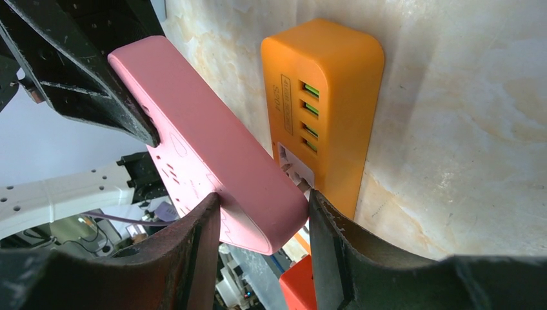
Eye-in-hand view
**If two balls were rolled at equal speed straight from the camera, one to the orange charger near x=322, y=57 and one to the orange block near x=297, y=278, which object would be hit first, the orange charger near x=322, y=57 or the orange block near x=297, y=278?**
The orange charger

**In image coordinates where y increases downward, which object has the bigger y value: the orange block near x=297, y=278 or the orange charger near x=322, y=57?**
The orange block

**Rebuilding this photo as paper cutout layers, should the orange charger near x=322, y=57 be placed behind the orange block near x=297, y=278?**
No

